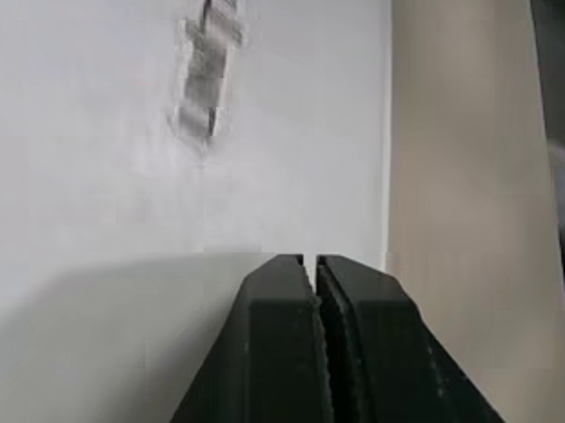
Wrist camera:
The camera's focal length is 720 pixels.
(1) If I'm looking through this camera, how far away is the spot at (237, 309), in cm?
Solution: It's about 7.6 cm away.
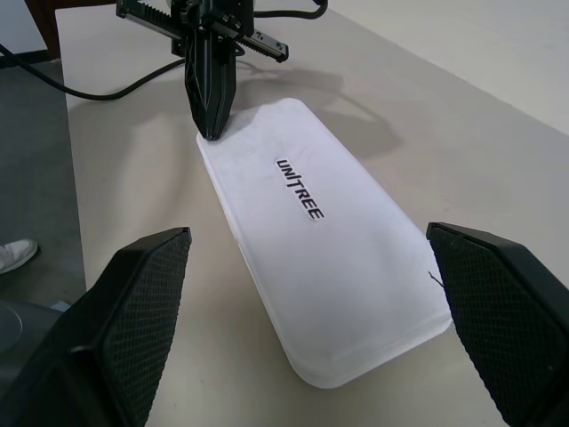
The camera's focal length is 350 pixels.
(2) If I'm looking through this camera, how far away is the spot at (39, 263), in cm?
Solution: It's about 100.2 cm away.
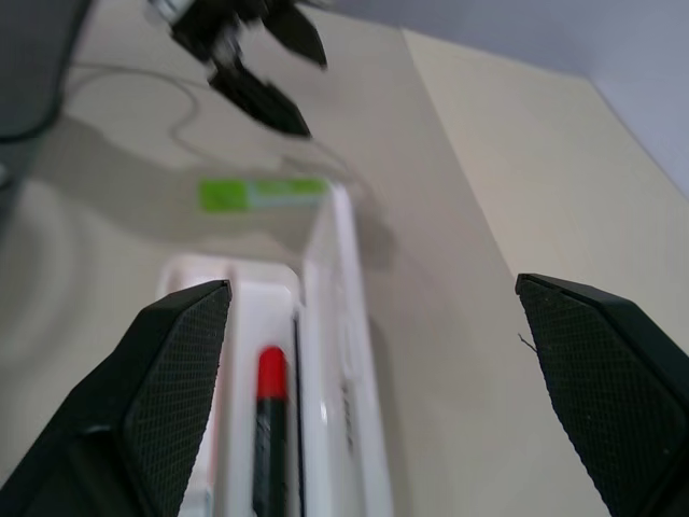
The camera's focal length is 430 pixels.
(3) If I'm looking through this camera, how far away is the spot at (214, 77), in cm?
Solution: It's about 26.4 cm away.
